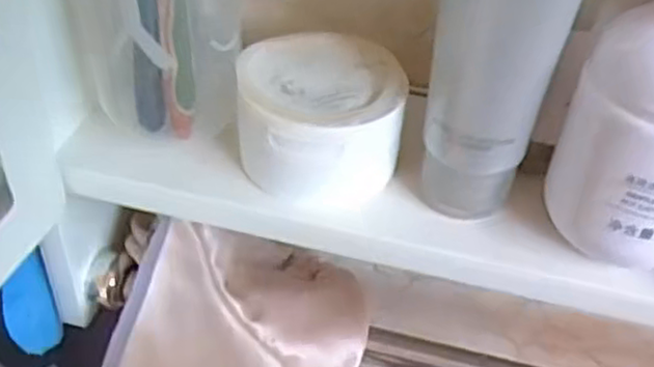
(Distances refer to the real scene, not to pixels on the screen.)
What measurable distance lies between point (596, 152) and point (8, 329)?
25.6 centimetres

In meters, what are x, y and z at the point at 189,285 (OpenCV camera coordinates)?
(-0.063, 0.047, 0.334)

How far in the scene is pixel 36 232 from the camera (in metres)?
0.285

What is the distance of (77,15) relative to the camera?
0.944 ft

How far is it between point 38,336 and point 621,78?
0.279 metres

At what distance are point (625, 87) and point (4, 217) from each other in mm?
219

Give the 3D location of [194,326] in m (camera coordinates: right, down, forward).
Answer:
(-0.060, 0.065, 0.332)

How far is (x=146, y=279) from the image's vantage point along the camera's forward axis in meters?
0.338

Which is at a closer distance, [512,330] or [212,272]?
[212,272]

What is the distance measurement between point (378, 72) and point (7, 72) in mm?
136

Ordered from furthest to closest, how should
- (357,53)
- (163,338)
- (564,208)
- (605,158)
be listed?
(163,338) → (357,53) → (564,208) → (605,158)

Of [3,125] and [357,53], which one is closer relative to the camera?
[3,125]

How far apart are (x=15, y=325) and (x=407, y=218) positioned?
182 mm

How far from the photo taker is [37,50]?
0.871 ft

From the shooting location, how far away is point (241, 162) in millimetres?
302

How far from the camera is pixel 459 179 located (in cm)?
27.8

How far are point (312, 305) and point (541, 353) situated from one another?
185mm

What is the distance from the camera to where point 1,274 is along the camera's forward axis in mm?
271

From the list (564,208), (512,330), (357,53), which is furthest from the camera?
(512,330)

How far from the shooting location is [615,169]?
9.52 inches

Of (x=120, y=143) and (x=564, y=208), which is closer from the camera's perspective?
(x=564, y=208)

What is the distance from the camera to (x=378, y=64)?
295 mm

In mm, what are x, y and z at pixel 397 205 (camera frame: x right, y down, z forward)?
(28, 9, 287)
